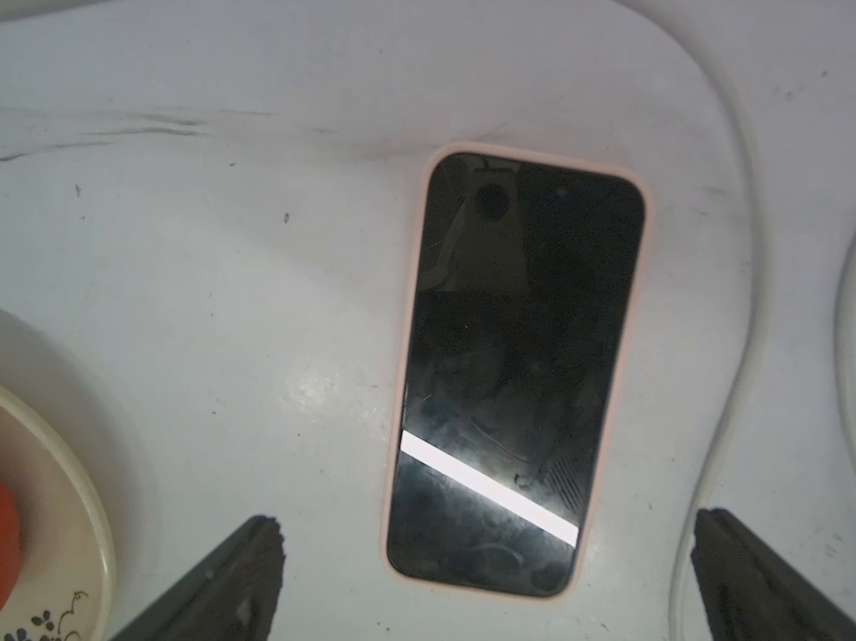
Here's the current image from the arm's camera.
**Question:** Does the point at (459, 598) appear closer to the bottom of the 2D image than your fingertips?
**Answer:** yes

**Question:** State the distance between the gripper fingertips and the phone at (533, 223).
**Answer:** ~8.6 cm

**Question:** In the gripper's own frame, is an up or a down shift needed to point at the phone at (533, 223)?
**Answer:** up

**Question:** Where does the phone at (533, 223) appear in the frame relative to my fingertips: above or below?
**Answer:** above

